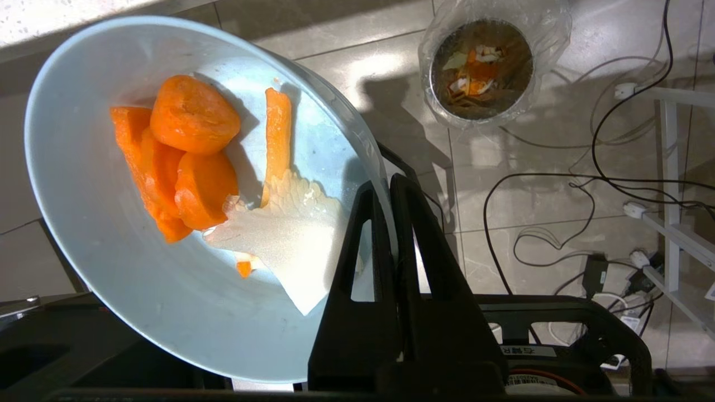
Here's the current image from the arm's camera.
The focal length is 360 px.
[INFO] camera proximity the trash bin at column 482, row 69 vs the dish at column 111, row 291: The dish.
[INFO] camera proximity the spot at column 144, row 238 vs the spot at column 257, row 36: The spot at column 144, row 238.
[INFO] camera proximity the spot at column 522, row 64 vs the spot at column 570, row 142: The spot at column 522, row 64.
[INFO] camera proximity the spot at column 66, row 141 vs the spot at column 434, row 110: The spot at column 66, row 141.
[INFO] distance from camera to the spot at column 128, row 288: 190 mm.
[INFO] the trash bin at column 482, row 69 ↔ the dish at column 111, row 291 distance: 896 mm.
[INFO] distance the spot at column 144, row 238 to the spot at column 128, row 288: 28 mm.
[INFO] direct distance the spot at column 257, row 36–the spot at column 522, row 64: 732 mm.
